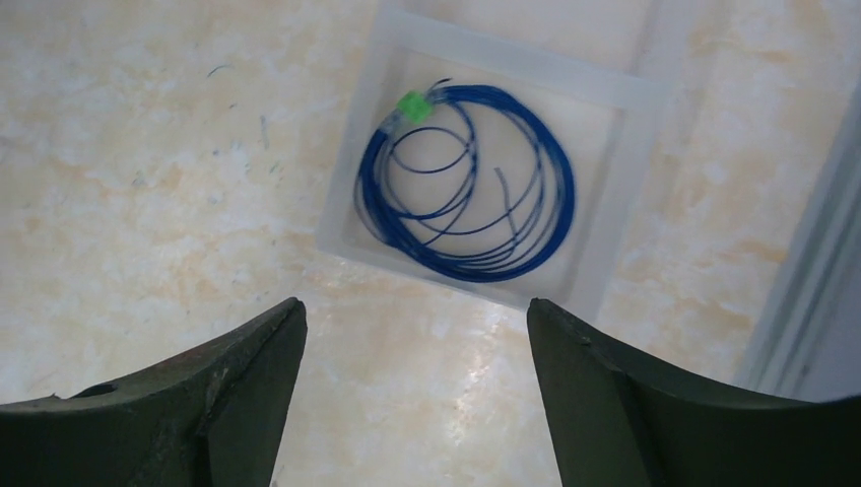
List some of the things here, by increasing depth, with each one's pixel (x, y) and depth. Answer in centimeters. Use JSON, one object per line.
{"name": "white plastic tray", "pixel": [607, 121], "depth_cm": 29.8}
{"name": "blue coiled wire", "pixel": [541, 218], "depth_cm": 30.2}
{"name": "gray metal profile", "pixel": [799, 305], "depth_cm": 30.2}

